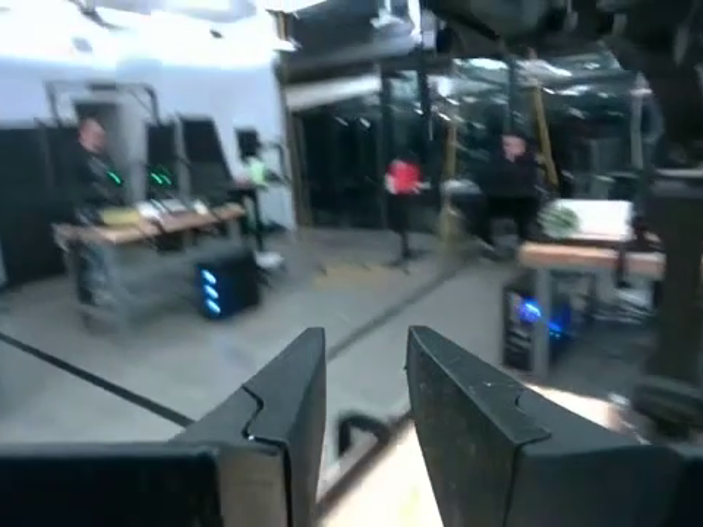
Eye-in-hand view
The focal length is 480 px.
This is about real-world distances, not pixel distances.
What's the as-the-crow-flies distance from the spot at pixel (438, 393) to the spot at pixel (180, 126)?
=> Best guess: 473 centimeters.
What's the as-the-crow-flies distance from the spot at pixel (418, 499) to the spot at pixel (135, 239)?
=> Best guess: 353 centimeters.
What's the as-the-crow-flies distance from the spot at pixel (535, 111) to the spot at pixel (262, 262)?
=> Best guess: 304 centimeters.
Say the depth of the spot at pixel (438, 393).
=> Its depth is about 8 centimeters.
